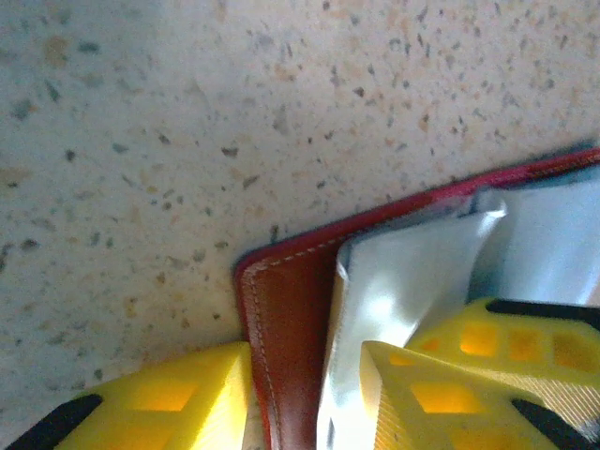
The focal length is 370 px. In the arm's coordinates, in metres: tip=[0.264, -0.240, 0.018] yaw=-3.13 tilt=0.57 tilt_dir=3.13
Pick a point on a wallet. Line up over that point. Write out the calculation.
Wallet: at (286, 328)
Going straight down, the gripper lands at: (294, 346)
Error right in the picture ≈ -0.002 m
Error up in the picture ≈ 0.007 m
Picture right, in the arm's axes = (cos(yaw), sin(yaw)) = (cos(-3.13), sin(-3.13)) = (-1.000, -0.012)
Picture up, in the arm's axes = (-sin(yaw), cos(yaw)) = (0.012, -1.000)
Move = error right · picture right + error up · picture up = -0.002 · (-1.000, -0.012) + 0.007 · (0.012, -1.000) = (0.002, -0.007) m
Target = tip + move = (0.264, -0.240) + (0.002, -0.007) = (0.266, -0.247) m
Length of the move = √(0.002² + (-0.007)²) = 0.007 m
Lined up before the move (within 0.02 m)? 0.007 < 0.02, so yes
